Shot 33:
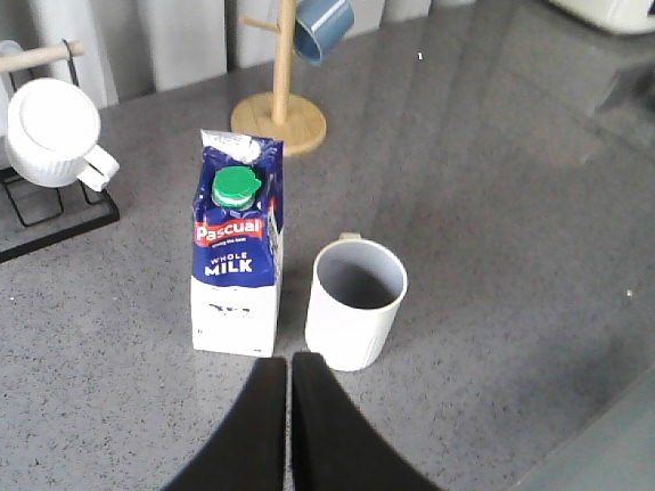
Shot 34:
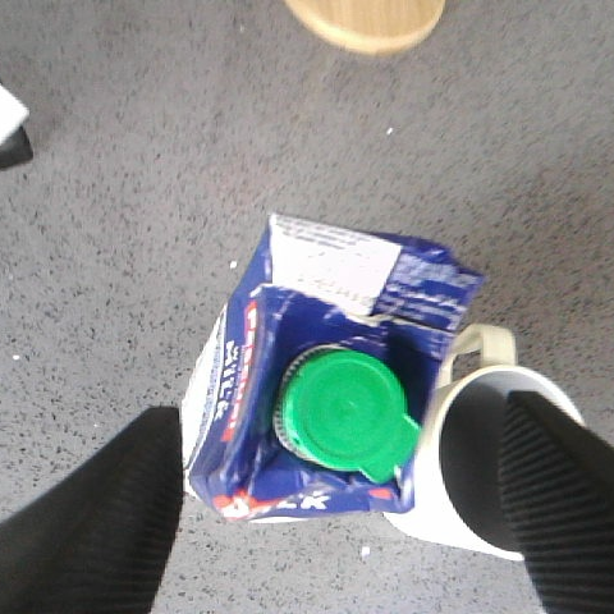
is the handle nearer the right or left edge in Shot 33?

Left

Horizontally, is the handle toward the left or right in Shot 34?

Right

